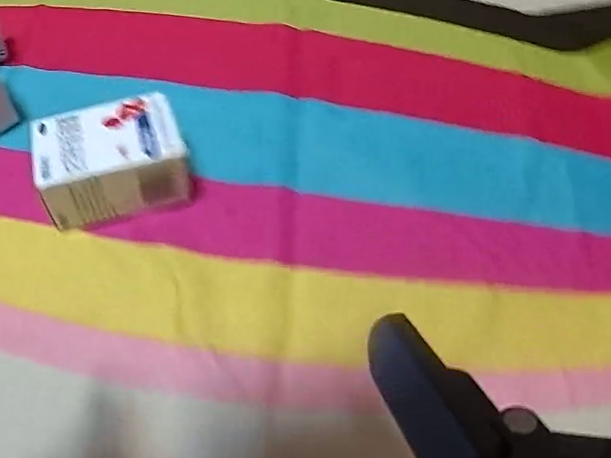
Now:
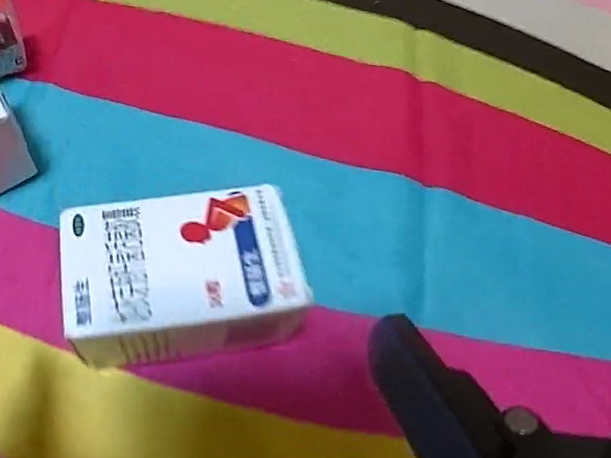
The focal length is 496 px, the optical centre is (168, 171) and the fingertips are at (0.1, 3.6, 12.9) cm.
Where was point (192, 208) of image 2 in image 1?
[110, 110]
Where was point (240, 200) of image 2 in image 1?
[140, 103]
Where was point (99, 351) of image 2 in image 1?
[61, 209]
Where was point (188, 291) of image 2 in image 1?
[108, 154]
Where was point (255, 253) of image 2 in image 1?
[150, 130]
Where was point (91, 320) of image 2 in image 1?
[51, 176]
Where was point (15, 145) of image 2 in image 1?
[3, 100]
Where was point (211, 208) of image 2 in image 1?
[122, 109]
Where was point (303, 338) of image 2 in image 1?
[202, 201]
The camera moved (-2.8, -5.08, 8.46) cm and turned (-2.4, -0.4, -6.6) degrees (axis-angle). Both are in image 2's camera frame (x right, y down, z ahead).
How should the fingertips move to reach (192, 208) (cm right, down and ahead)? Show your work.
Same point in image 1: (110, 110)
Lens distortion: small
Corrected for the turn = (110, 110) rotated by (2.4, 0.4, 6.6) degrees = (122, 83)
Parallax in y = 83 - 208 = -125 px
Pixels from centre = 83 - 171 = -88 px
Depth = (focal length * move down - pixels from centre * move ahead) / parallax = (496 * (-5.08) - (-88) * 8.46) / (-125) = (-2519.68 - (-744.48)) / (-125) = -1775.2 / (-125) = 14.2 cm
Right of the camera = (x - centre x) * depth / focal length = (192 - 168) * 14.2 / 496 = 0.7 cm
Down from the camera = (y - centre y) * depth / focal length = (208 - 171) * 14.2 / 496 = 1.1 cm
From the fingertips = (right, down, depth) - fingertips = (0.7, 1.1, 14.2) - (0.1, 3.6, 12.9) = (0.6, -2.5, 1.3) cm
Would closing now pinch that exact spot? no
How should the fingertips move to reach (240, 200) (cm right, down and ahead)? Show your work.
Same point in image 1: (140, 103)
Lens distortion: small
Corrected for the turn = (140, 103) rotated by (2.4, 0.4, 6.6) degrees = (153, 79)
Parallax in y = 79 - 200 = -121 px
Pixels from centre = 79 - 171 = -92 px
Depth = (focal length * move down - pixels from centre * move ahead) / parallax = (496 * (-5.08) - (-92) * 8.46) / (-121) = (-2519.68 - (-778.32)) / (-121) = -1741.36 / (-121) = 14.4 cm
Right of the camera = (x - centre x) * depth / focal length = (240 - 168) * 14.4 / 496 = 2.1 cm
Down from the camera = (y - centre y) * depth / focal length = (200 - 171) * 14.4 / 496 = 0.8 cm
From the fingertips = (right, down, depth) - fingertips = (2.1, 0.8, 14.4) - (0.1, 3.6, 12.9) = (2.0, -2.8, 1.5) cm
Would closing now pinch that exact spot? no
